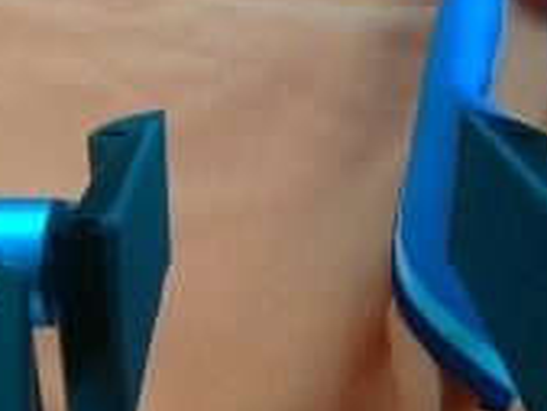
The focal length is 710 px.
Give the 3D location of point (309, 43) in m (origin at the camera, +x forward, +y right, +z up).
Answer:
(0.252, 0.013, 0.059)

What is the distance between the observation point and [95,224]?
0.08m

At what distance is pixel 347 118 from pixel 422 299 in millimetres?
101

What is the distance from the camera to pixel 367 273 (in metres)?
0.19

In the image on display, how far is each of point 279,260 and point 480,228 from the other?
0.09 m

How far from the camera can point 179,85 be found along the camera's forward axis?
0.22m

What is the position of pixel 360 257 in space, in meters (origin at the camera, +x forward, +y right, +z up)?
(0.190, 0.023, -0.014)

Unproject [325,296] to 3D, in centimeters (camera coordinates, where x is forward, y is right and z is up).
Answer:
(17.9, 1.3, -2.3)

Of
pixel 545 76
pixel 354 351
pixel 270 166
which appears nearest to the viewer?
pixel 354 351

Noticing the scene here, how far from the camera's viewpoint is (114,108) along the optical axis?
212mm

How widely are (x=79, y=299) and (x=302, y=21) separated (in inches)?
7.93

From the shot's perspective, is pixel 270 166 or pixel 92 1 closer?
pixel 270 166

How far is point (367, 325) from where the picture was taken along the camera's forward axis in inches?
6.85

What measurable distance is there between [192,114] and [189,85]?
0.54 inches

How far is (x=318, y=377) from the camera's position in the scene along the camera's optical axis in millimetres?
163

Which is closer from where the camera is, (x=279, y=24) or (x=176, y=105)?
(x=176, y=105)

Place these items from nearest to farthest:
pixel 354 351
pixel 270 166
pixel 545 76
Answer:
1. pixel 354 351
2. pixel 270 166
3. pixel 545 76

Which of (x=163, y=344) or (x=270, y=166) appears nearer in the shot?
(x=163, y=344)

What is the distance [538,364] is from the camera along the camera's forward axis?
0.279ft

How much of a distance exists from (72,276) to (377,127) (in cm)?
16.2

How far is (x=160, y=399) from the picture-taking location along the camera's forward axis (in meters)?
0.15

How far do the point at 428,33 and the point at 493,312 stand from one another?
19.4cm

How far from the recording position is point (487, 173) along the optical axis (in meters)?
0.10
